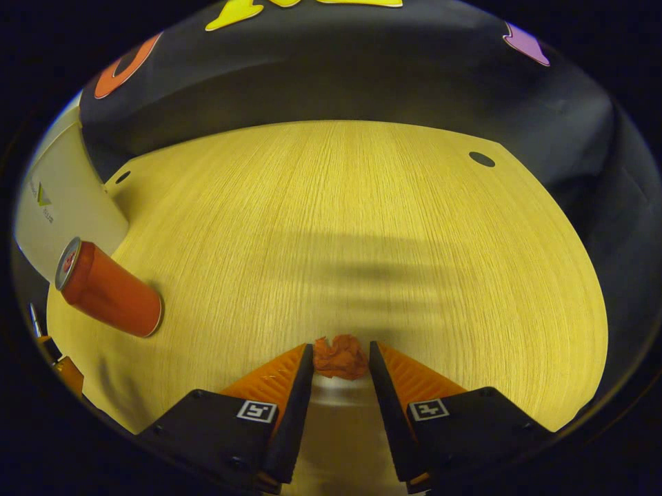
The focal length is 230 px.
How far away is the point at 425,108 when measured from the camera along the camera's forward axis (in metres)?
0.345

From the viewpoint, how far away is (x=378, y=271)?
0.191m

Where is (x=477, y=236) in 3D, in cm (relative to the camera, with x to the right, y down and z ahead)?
(16.4, -1.6, 20.9)

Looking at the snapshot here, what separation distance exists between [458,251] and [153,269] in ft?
1.133

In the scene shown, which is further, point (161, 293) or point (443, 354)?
point (161, 293)

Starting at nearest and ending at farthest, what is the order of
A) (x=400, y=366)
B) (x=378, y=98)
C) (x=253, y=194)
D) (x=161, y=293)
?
(x=400, y=366) → (x=161, y=293) → (x=253, y=194) → (x=378, y=98)

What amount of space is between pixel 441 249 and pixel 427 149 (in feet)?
0.807

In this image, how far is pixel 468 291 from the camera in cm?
17.1

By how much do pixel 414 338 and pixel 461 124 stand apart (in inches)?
20.26

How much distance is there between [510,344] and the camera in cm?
13.3

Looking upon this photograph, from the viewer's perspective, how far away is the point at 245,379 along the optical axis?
3.67 inches

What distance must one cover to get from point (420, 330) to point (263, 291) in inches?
5.43

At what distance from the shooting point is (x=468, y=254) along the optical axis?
196mm

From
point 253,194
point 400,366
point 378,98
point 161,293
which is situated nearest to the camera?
point 400,366

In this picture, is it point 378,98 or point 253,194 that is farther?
point 378,98

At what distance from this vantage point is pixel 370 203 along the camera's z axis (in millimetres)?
242

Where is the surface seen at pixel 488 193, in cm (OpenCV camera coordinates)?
(23.1, -9.5, 25.6)

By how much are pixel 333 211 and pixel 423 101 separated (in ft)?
1.193

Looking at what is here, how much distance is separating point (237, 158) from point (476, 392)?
1.400ft

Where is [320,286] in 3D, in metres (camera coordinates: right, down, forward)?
(-0.009, 0.037, 0.184)

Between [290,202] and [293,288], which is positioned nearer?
[293,288]

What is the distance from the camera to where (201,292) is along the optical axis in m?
0.183

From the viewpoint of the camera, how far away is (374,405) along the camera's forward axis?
11.9cm
